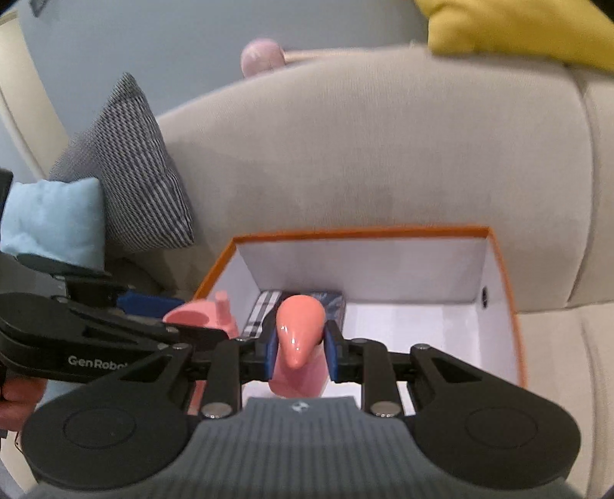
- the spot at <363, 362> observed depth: 85 millimeters
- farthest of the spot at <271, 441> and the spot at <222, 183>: the spot at <222, 183>
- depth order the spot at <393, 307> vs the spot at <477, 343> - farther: the spot at <393, 307>
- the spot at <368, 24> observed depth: 287 millimeters
